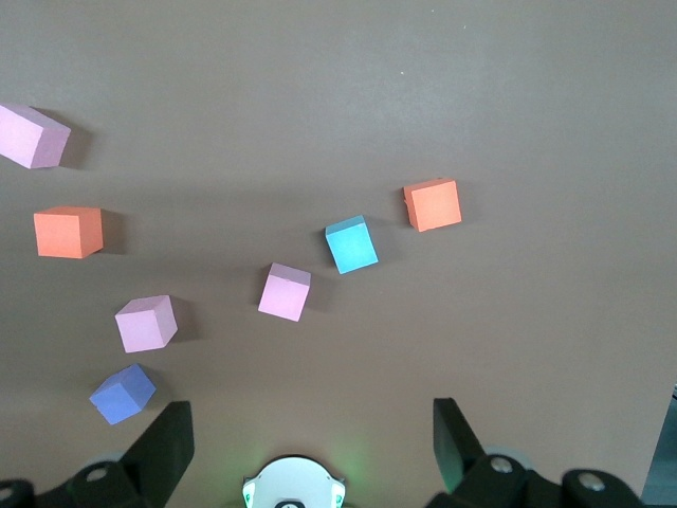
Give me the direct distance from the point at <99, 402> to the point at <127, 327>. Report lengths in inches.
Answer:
It's about 5.6 in.
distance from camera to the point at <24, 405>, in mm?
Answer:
Around 699 mm.
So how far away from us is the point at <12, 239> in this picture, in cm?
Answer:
It's roughly 62.0 cm from the lens.
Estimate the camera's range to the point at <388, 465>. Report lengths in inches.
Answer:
29.8 in.
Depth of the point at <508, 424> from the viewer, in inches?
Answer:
About 29.1 in.
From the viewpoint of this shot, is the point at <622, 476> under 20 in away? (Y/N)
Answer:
N
